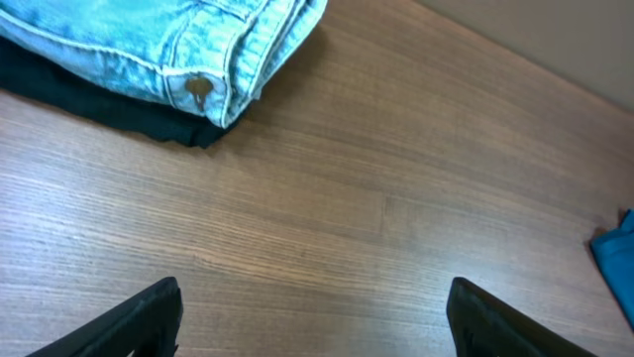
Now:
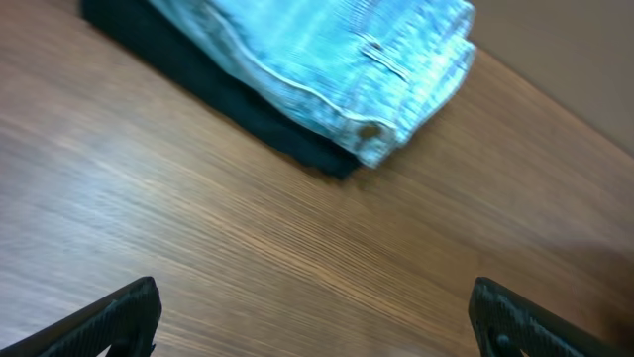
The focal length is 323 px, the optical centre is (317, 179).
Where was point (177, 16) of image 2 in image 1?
out of view
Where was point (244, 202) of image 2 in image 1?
[92, 198]
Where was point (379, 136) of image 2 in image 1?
[215, 89]
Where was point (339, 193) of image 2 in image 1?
[211, 164]
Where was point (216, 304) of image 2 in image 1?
[75, 318]
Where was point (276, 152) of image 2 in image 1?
[125, 132]
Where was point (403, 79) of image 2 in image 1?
[241, 19]
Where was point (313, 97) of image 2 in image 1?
[120, 58]
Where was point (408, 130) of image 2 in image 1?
[254, 76]
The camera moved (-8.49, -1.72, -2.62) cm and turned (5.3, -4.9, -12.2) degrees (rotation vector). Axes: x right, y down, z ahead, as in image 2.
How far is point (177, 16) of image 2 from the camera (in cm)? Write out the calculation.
Same point in image 1: out of view, so can't triangulate
Depth: about 24.3 cm
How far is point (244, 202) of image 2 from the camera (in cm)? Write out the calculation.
Same point in image 1: (92, 198)
Lens distortion: small
Without the rotation = (92, 198) rotated by (-5.3, 4.9, 12.2) degrees = (128, 183)
Disparity in x = 128 - 244 = -116 px
Pixels from centre = 128 - 317 = -189 px
Depth = (focal length * move right - pixels from centre * move ahead) / disparity = (323 * (-8.49) - (-189) * (-2.62)) / (-116) = (-2742.27 - 495.18) / (-116) = -3237.45 / (-116) = 27.9 cm
